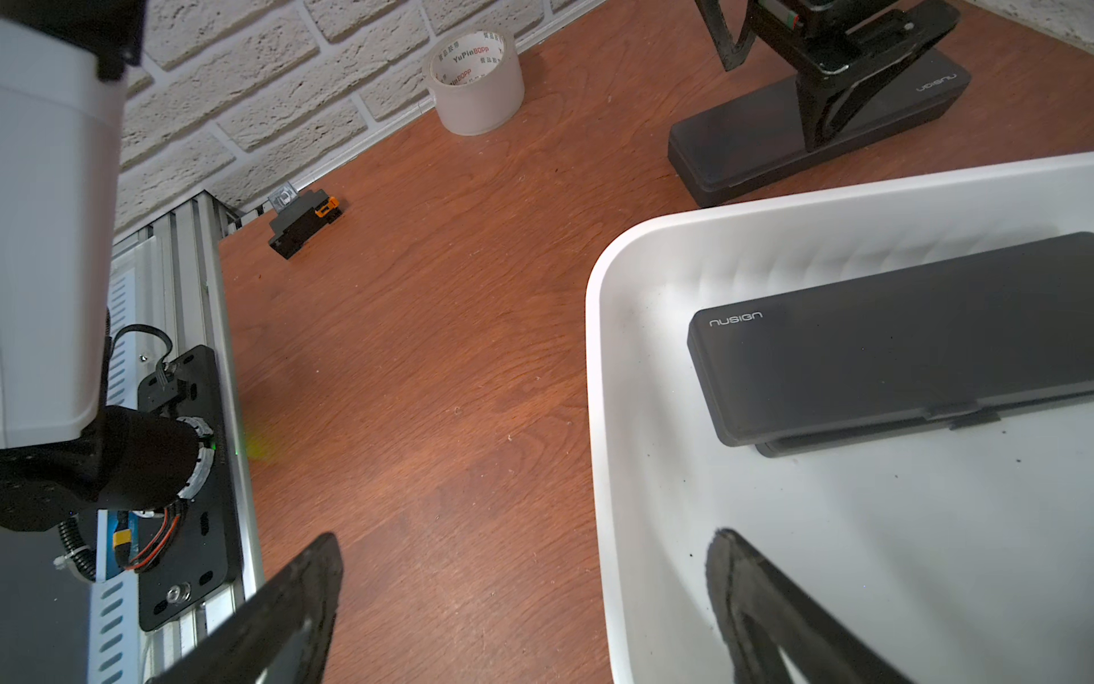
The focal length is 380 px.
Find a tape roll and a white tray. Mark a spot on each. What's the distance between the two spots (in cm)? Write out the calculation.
Tape roll: at (492, 103), depth ≈ 38.2 cm
White tray: at (932, 537), depth ≈ 19.4 cm
Gap in the image plane ≈ 39.3 cm
Depth gap = 38.2 - 19.4 = 18.8 cm
Total distance = sqrt(gap in the image plane^2 + depth gap^2) = sqrt(39.3^2 + 18.8^2) = 43.6 cm
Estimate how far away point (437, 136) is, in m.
0.412
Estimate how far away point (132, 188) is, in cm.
42.3
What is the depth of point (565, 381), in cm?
27.6
